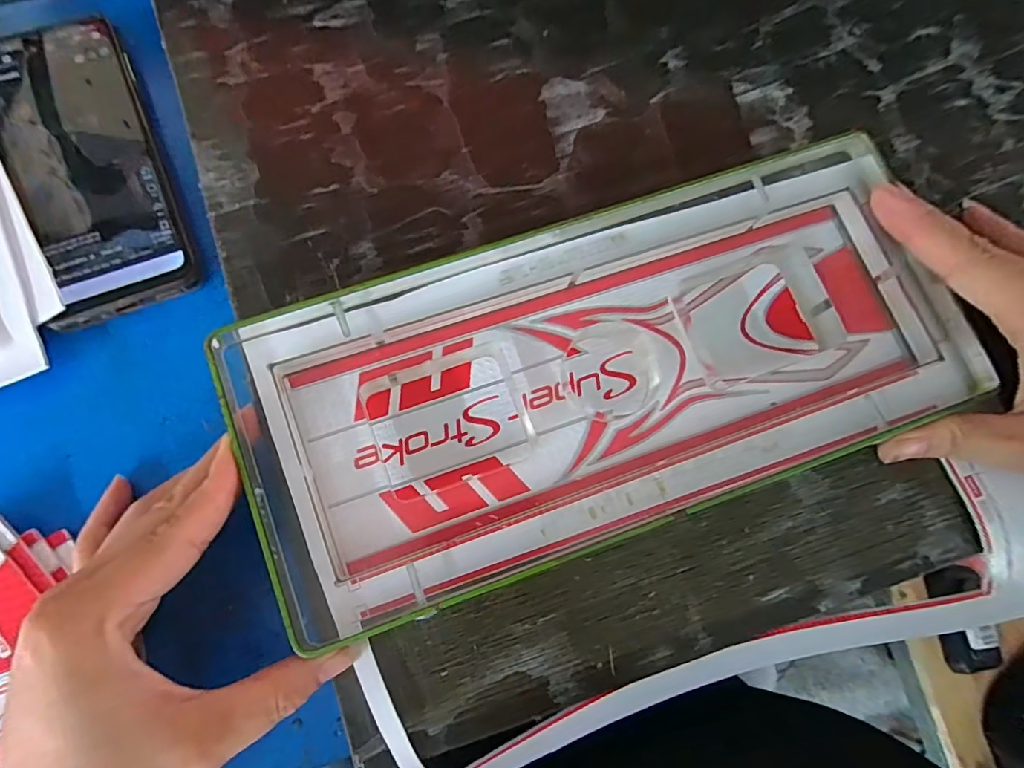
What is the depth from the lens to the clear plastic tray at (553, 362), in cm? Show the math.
Edges: (252, 517), (945, 286)
Physical size across the view: about 31.9 cm
Apparent size = sqrt((945 - 252)^2 + (517 - 286)^2) = 730 px
Focal length: about 520 px
Distance = focal length * physical size / apparent size = 520 * 31.9 / 730 = 22.7 cm
